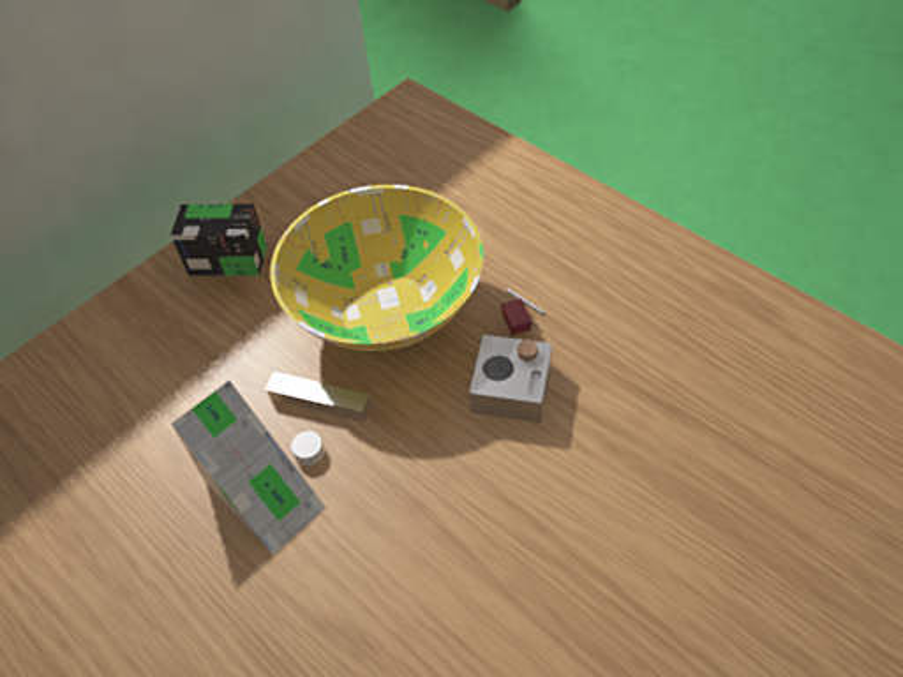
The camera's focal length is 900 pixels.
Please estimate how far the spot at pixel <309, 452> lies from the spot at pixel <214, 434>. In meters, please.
0.117
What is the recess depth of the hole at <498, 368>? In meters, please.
0.026
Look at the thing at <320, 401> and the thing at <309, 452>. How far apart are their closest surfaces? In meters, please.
0.037
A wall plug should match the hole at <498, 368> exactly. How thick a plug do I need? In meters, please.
0.036
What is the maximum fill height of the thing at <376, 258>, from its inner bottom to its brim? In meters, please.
0.094
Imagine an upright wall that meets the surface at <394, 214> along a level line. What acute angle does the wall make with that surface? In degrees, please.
32
